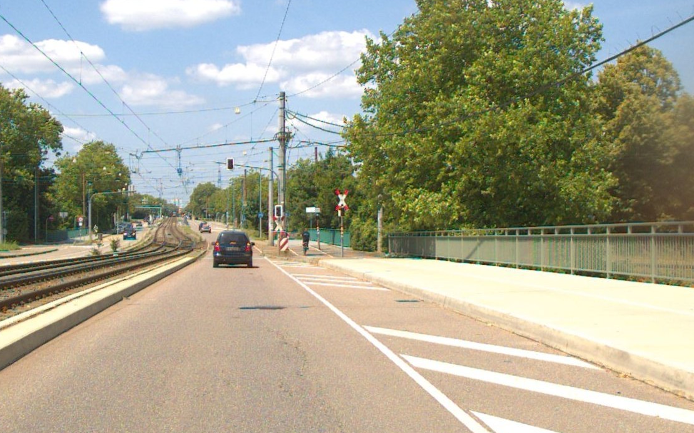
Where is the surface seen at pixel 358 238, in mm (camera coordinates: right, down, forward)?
(837, 1594, 76927)

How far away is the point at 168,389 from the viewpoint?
30.1 feet

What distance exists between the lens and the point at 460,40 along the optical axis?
4683 centimetres

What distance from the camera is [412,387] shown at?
9.59 meters

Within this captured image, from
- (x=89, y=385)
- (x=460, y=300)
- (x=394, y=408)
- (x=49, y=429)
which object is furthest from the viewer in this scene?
(x=460, y=300)

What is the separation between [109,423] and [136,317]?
9043mm

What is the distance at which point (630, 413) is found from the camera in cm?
840

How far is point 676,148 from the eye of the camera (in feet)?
194

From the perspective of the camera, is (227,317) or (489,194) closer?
(227,317)

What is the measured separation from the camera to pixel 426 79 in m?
48.0

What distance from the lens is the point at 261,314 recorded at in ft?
56.9

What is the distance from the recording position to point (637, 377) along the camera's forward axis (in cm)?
1047

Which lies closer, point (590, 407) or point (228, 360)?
point (590, 407)

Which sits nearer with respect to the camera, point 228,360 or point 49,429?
point 49,429

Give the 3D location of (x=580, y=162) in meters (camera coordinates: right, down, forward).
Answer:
(11.16, -2.45, 49.45)

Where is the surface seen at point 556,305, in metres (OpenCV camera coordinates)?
(3.27, 1.34, 16.13)

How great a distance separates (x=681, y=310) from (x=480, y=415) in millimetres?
7296

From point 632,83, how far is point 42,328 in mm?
53508

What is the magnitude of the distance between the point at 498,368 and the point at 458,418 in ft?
9.66

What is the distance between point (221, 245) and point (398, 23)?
609 inches

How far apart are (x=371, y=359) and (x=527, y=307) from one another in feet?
16.9

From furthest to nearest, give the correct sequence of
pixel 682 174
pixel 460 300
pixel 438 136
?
pixel 682 174, pixel 438 136, pixel 460 300

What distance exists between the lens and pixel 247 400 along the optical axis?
28.6 feet
